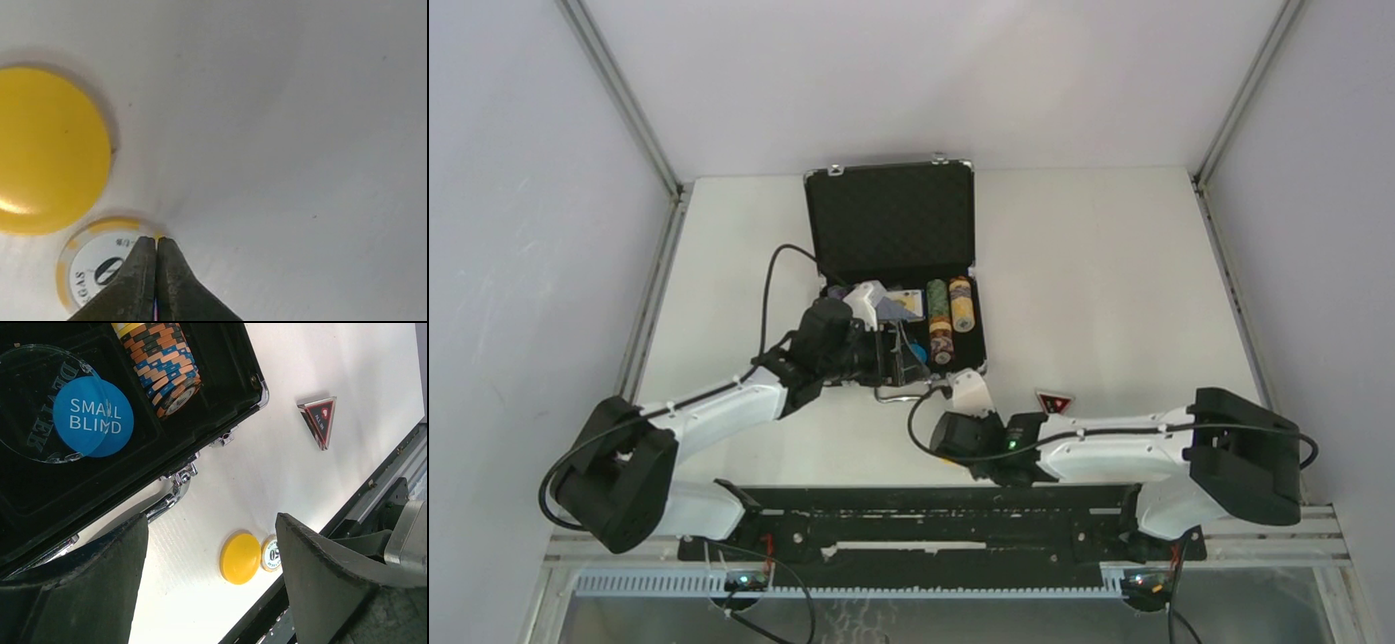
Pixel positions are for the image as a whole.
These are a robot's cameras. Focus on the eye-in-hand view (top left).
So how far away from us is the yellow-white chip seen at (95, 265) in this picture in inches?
6.2in
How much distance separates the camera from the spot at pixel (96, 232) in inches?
6.0in
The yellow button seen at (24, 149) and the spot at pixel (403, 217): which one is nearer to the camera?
the yellow button seen at (24, 149)
